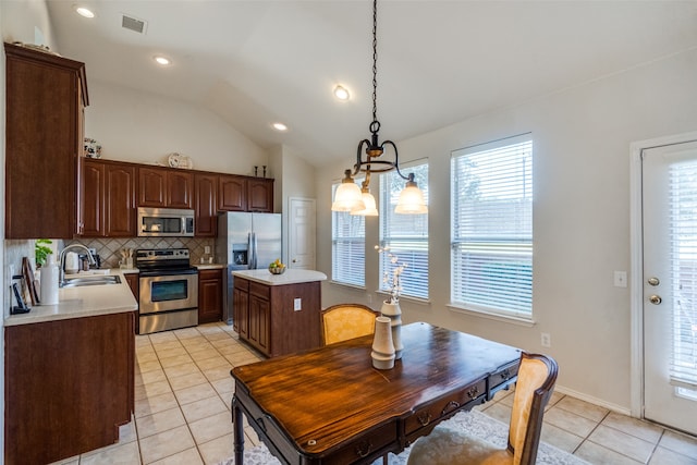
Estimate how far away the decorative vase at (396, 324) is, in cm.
170.3
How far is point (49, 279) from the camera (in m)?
2.252
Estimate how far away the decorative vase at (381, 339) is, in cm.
160.7
